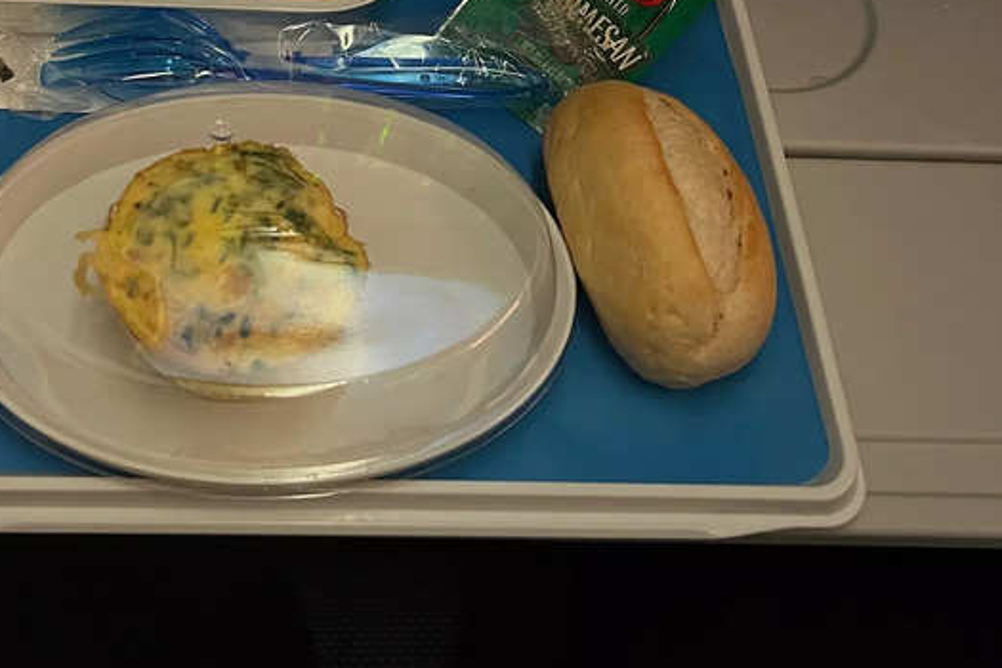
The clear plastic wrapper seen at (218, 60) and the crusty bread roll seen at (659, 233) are 0.170 m apart.
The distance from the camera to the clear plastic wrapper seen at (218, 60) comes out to 0.641 m.
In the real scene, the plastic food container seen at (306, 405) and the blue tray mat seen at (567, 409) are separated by 0.085 m, point to point.
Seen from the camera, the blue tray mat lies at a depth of 0.586 m.
